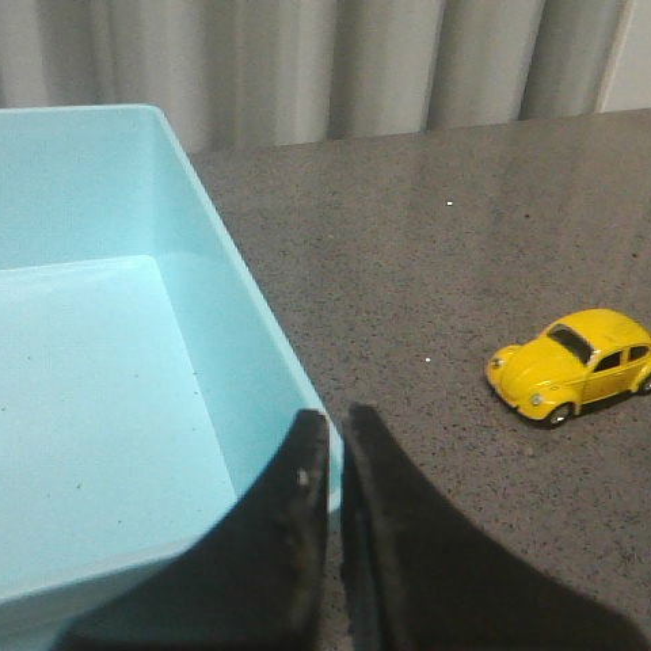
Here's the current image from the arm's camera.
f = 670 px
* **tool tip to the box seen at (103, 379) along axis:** 21.0 cm
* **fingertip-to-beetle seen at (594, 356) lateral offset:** 13.6 cm to the right
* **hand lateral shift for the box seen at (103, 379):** 11.4 cm to the left
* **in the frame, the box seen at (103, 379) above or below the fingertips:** above
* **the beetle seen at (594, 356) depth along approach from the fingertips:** 21.1 cm
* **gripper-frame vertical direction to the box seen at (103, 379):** down
